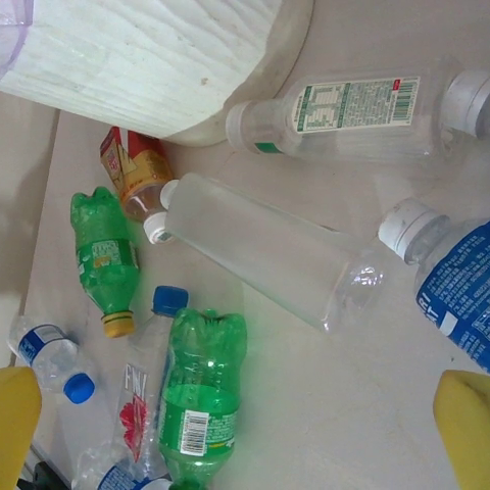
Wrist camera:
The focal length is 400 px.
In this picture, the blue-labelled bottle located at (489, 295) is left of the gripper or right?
Right.
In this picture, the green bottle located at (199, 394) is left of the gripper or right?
Left.
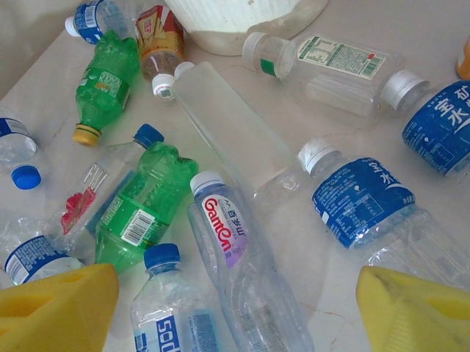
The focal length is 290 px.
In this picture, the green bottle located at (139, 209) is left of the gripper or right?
Left.
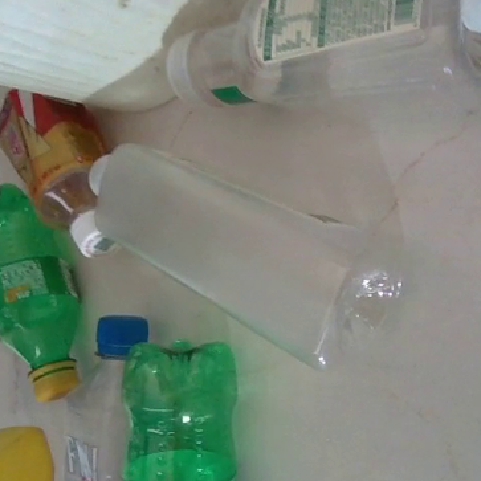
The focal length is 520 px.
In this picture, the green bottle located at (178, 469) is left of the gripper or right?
Left.
